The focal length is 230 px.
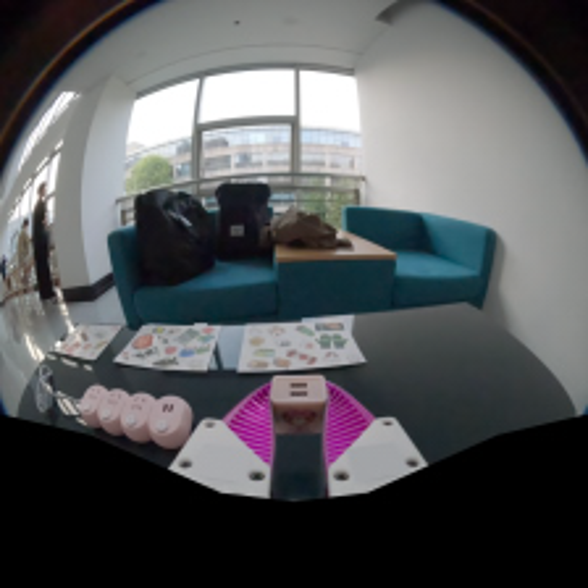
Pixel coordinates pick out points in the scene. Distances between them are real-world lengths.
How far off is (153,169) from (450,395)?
3.463m

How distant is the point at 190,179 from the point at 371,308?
8.930 feet

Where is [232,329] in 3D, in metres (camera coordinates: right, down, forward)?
(-0.129, 0.075, 0.460)

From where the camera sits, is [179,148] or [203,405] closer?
[203,405]

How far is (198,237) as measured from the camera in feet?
2.962

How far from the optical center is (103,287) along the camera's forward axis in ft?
6.441

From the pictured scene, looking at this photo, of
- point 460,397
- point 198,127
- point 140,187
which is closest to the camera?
point 460,397

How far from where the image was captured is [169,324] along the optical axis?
2.591 ft

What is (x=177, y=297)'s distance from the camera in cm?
76.0

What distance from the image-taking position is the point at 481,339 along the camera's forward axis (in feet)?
1.233

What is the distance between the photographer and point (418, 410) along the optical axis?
0.819 ft

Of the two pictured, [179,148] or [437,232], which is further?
[179,148]

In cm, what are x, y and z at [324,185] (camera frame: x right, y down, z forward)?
(36.2, -132.0, 257.3)

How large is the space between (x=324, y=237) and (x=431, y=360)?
617mm

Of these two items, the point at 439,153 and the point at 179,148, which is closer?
the point at 439,153

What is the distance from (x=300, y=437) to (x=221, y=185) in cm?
125.0

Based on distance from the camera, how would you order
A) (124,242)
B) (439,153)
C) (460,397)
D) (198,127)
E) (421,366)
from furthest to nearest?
(198,127) → (439,153) → (124,242) → (421,366) → (460,397)

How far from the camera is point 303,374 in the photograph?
34.0cm

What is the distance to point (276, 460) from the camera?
201 millimetres

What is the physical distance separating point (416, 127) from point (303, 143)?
4.970 ft

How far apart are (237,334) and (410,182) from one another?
1871 millimetres

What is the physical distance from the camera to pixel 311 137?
2.366m

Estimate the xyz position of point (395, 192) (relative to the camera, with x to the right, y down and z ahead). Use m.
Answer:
(0.938, -0.937, 1.852)
